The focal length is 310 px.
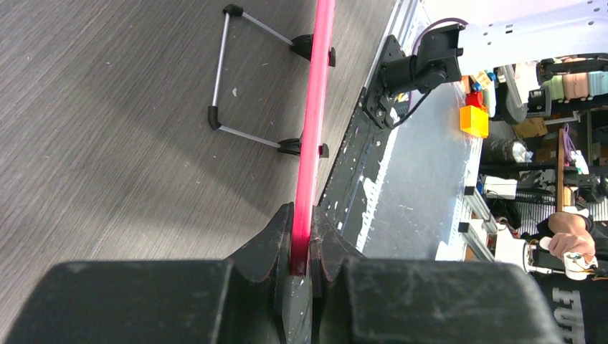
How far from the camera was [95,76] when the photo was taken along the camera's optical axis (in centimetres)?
26.9

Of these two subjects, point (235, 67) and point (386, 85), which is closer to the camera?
point (235, 67)

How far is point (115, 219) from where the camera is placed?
27.5cm

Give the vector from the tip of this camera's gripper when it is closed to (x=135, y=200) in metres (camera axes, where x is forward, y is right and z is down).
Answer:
(0.138, -0.154, 0.007)

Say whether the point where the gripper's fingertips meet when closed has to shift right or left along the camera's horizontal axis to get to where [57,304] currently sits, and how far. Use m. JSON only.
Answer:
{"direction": "left", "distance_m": 0.023}

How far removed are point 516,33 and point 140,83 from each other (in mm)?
488

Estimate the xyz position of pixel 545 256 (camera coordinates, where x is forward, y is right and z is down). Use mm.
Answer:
(916, 723, 248)

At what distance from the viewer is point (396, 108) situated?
621mm

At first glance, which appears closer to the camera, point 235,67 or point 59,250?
point 59,250

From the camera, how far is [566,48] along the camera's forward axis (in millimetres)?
410

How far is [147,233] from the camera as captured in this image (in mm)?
293

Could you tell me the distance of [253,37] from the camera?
0.391 metres

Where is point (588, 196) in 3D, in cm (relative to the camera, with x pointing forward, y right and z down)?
(280.7, 260.8, 20.9)

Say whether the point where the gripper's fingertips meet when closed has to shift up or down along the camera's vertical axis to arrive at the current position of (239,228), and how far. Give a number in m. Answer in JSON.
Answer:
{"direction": "down", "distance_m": 0.046}

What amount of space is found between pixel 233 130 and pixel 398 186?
0.383 meters

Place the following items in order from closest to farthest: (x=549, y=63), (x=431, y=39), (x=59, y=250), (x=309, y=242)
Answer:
1. (x=309, y=242)
2. (x=59, y=250)
3. (x=431, y=39)
4. (x=549, y=63)

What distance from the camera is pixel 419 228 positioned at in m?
0.674

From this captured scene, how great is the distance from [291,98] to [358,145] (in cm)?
16.2

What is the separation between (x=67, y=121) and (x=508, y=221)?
4.296 metres

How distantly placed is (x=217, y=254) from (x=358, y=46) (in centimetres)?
42.8

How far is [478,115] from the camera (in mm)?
883

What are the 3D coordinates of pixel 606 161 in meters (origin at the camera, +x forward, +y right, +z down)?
(3.510, 3.469, -0.141)

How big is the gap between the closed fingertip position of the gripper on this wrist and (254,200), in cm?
23.9

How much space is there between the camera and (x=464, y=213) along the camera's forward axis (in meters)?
0.869

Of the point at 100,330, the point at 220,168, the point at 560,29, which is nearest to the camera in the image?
the point at 100,330

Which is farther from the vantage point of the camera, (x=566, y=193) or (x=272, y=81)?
(x=566, y=193)

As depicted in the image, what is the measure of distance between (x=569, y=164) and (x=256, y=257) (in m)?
3.392
